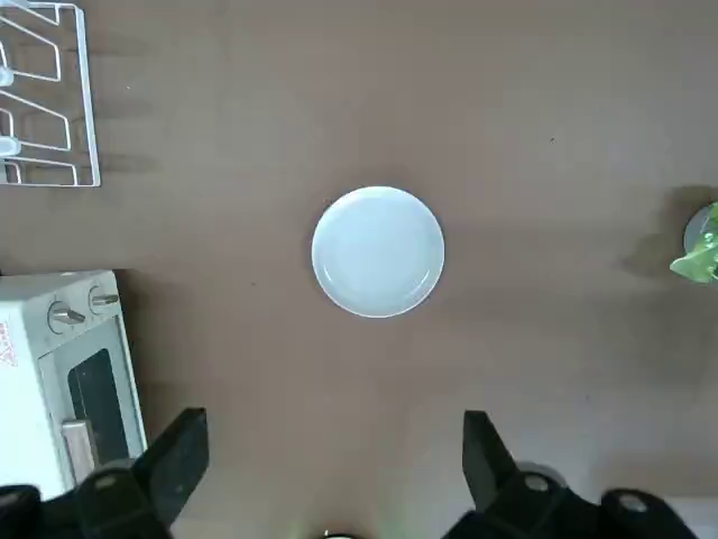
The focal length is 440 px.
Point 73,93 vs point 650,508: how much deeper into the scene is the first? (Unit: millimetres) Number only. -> 494
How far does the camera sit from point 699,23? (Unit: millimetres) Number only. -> 565
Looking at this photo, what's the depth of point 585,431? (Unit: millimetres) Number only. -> 683
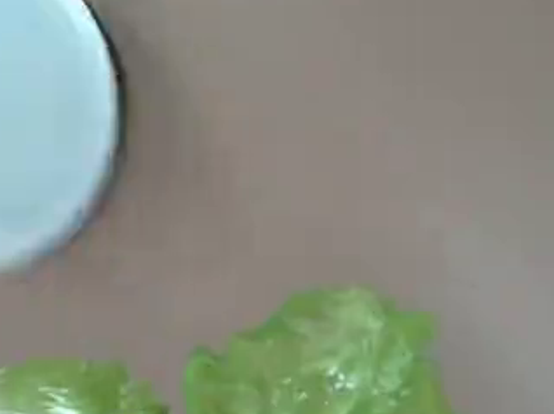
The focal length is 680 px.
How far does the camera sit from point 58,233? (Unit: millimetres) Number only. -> 370
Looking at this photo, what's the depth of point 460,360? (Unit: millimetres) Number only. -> 400
